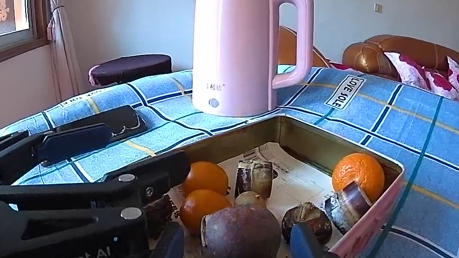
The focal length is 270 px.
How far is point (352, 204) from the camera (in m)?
0.175
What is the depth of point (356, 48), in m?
2.174
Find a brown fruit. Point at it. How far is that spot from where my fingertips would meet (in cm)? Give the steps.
Where the fingertips would meet: at (237, 232), depth ≈ 12.9 cm
Brown fruit: at (238, 242), depth ≈ 14.3 cm
Ahead = object depth - fingertip depth = 14.3 - 12.9 = 1.4 cm
Right of the fingertips ≈ 0.1 cm
Down from the fingertips ≈ 1.0 cm
Straight-line distance = √(ahead² + right² + down²) = √(1.4² + 0.1² + 1.0²) = 1.7 cm
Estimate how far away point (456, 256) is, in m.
0.159
